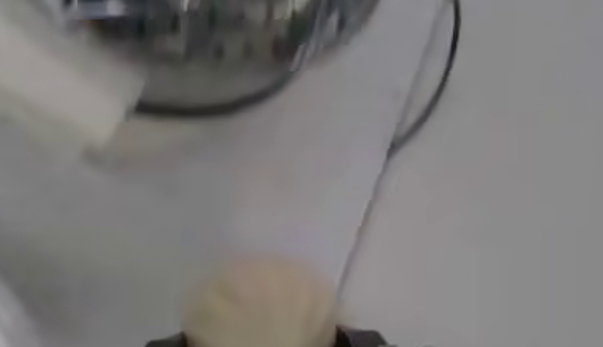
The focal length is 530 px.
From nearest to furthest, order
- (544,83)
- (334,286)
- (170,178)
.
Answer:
(170,178), (334,286), (544,83)

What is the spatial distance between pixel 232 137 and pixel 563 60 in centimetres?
57.2

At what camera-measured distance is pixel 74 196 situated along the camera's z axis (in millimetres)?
436

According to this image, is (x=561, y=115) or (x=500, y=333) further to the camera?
(x=561, y=115)

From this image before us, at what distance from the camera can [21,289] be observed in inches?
15.55

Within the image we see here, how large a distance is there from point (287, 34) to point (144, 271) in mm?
241

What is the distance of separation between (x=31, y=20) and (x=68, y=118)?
50mm

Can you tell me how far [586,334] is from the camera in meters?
0.786

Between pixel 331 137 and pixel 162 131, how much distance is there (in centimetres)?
20.0

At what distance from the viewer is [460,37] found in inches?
28.94

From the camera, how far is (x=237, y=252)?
1.693ft

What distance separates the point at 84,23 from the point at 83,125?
8.4 centimetres

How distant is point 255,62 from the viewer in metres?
0.364

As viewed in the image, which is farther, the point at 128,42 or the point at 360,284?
the point at 360,284

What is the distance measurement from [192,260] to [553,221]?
1.786 feet

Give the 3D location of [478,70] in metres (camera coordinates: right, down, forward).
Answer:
(0.229, -0.134, 0.749)

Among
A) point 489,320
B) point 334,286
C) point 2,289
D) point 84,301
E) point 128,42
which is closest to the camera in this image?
point 128,42

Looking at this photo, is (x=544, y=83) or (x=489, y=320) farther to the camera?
(x=544, y=83)

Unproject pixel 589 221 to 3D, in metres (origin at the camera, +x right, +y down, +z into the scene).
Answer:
(0.419, 0.074, 0.831)

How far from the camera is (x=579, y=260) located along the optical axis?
80.5 centimetres

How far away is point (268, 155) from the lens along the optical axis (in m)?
0.558

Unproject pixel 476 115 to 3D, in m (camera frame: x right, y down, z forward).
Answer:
(0.224, -0.073, 0.733)

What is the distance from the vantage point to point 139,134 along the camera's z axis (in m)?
0.480
